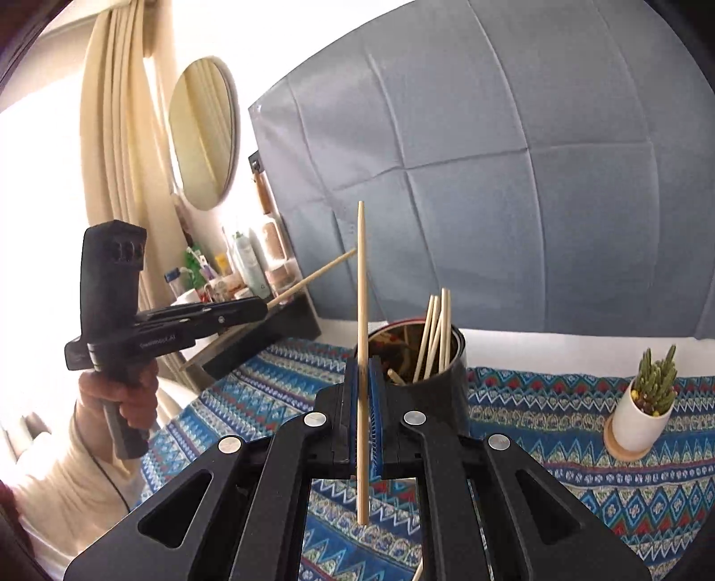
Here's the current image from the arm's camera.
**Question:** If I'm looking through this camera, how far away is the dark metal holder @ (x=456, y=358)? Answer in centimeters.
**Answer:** Its depth is about 20.9 cm.

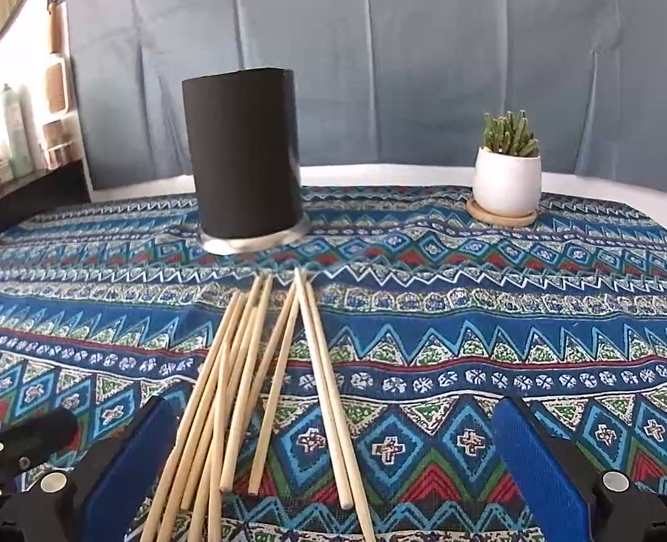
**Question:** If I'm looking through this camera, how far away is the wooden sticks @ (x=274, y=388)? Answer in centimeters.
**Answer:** Its depth is about 19.6 cm.

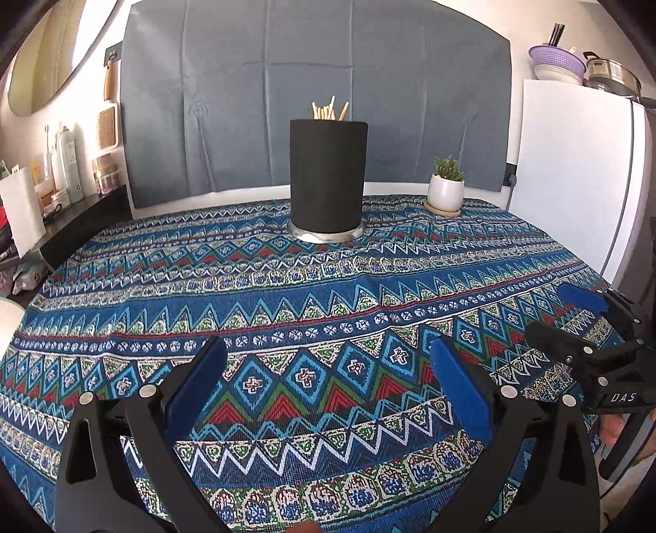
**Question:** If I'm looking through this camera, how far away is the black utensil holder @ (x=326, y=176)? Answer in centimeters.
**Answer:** Its depth is about 30.4 cm.

